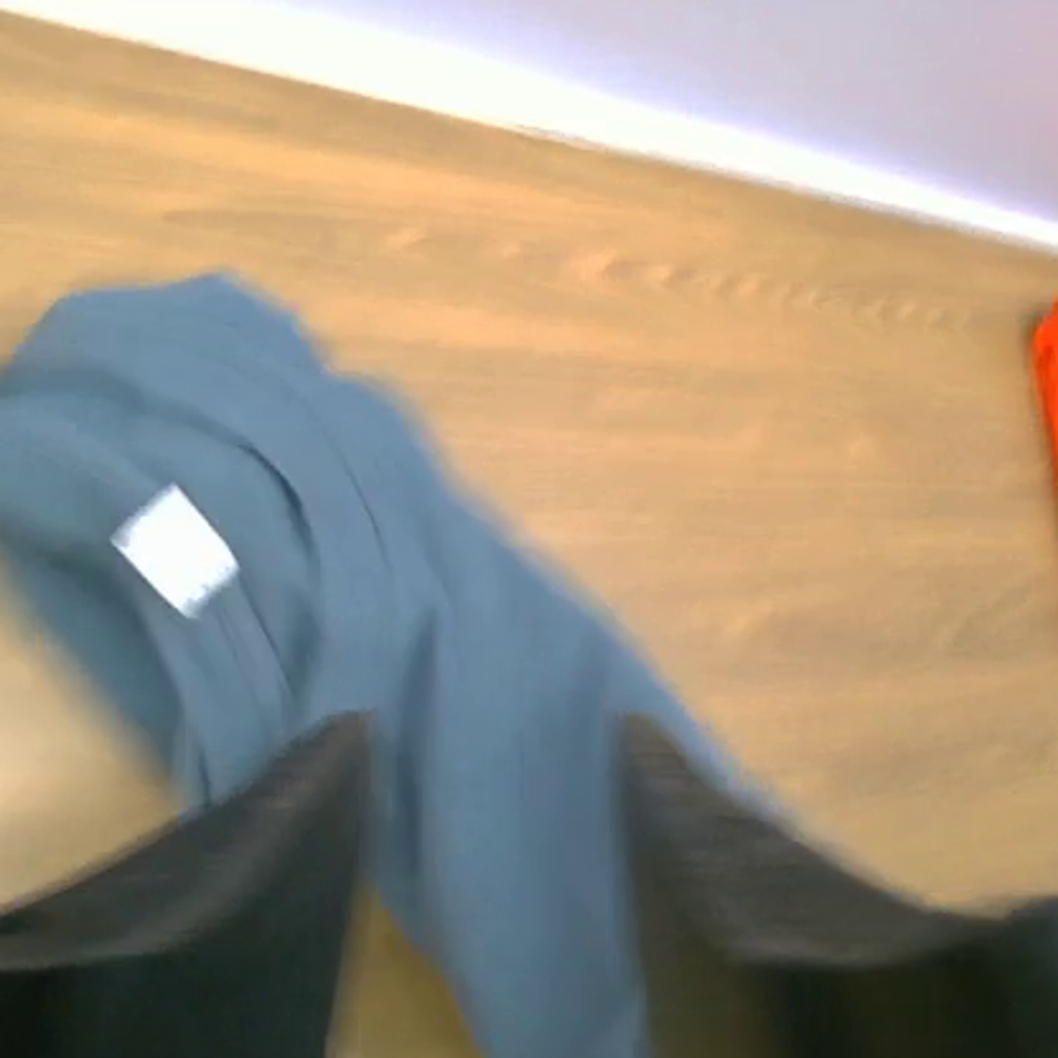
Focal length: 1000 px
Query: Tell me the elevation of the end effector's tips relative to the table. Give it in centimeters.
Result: 22.5
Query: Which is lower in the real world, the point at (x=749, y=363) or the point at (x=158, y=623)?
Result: point at (x=749, y=363)
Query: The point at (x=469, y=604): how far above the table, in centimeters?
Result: 3.6
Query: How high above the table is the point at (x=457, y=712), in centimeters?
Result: 4.0
